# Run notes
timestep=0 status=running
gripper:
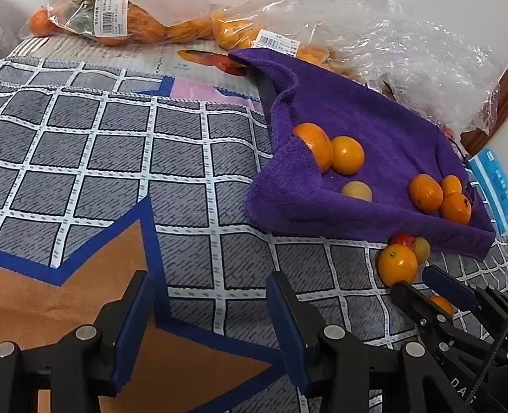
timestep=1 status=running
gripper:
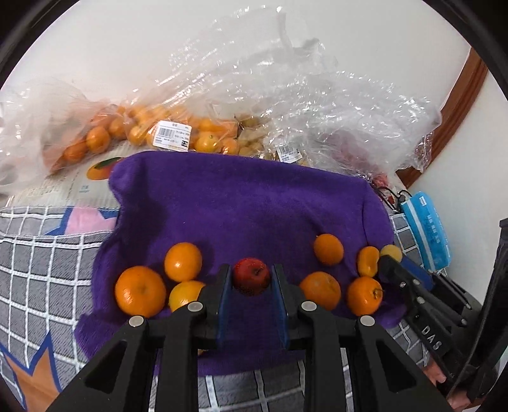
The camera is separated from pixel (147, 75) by 18.6 cm.
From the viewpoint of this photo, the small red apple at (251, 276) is 10.9 cm away.
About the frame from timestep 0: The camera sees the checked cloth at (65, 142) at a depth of 16.2 cm.
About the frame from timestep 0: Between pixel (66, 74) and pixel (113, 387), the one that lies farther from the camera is pixel (66, 74).
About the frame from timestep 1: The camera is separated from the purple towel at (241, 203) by 22.0 cm.
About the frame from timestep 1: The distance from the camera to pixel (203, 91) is 20.9 cm.
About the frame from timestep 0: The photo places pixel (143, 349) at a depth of 11.4 cm.
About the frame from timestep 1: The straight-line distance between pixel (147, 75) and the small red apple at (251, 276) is 28.4 cm.
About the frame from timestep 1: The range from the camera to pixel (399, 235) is 27.5 cm.
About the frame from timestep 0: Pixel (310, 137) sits 20.3 cm from the camera.
